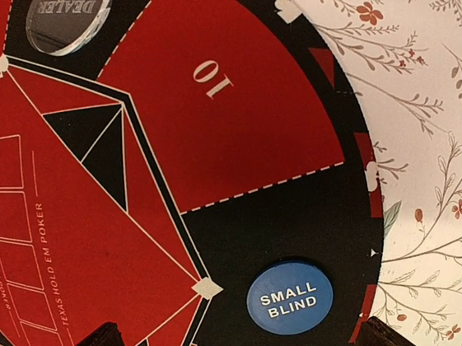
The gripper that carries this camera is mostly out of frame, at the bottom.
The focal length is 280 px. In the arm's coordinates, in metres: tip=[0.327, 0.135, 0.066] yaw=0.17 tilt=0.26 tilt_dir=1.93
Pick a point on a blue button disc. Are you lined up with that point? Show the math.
Blue button disc: pixel (289, 300)
Going straight down, the gripper lands at: (244, 274)
Offset right in the image ≈ 0.025 m
Offset up in the image ≈ -0.015 m
Image right, in the arm's axes = (cos(yaw), sin(yaw)) = (cos(0.17), sin(0.17)) = (0.986, 0.169)
Image up, in the arm's axes = (-sin(yaw), cos(yaw)) = (-0.169, 0.986)
Move = offset right * image right + offset up * image up = 0.025 * (0.986, 0.169) + (-0.015) * (-0.169, 0.986) = (0.027, -0.011) m
Goal = tip + move = (0.327, 0.135) + (0.027, -0.011) = (0.354, 0.124) m
Length of the move = sqrt(0.027^2 + (-0.011)^2) = 0.029 m
Lined up (within 0.02 m)? 0.029 >= 0.02, so no
